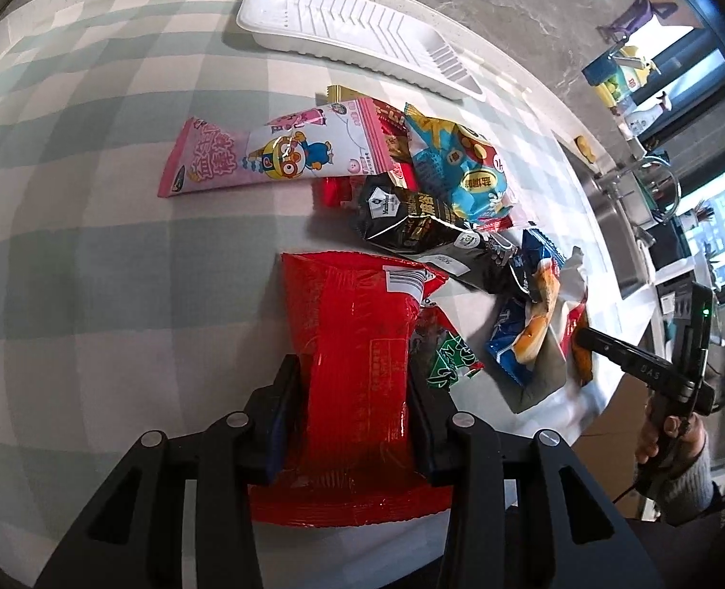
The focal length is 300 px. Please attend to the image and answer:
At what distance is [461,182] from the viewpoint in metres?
0.150

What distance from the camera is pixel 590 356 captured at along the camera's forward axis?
0.223m

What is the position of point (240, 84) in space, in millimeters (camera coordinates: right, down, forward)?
(-82, -143, 151)

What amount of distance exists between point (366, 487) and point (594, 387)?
32.0cm

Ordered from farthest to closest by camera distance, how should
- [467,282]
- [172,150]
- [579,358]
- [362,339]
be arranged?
[579,358] > [467,282] > [172,150] > [362,339]

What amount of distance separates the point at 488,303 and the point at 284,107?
19.0 cm

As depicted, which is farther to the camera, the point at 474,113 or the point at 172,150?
the point at 474,113

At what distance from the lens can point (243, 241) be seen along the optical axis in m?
0.127

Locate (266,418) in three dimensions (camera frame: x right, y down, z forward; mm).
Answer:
(-27, 35, 74)

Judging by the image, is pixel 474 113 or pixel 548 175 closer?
pixel 474 113

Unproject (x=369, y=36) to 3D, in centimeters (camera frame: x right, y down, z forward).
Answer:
(1.2, -30.0, 24.7)

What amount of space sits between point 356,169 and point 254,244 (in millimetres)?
60

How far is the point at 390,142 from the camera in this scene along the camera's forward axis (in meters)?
0.164

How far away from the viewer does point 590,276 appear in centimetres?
31.6

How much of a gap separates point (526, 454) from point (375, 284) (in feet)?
0.247

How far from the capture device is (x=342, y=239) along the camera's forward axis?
151 millimetres

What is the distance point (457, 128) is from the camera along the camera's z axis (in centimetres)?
14.9

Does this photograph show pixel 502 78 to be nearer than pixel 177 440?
No

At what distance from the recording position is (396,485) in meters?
0.077

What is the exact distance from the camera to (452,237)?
14.0 cm

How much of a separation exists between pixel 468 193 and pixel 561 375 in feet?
0.437

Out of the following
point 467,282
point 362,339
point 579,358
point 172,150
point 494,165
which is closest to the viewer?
point 362,339

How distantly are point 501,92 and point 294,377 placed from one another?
552 mm
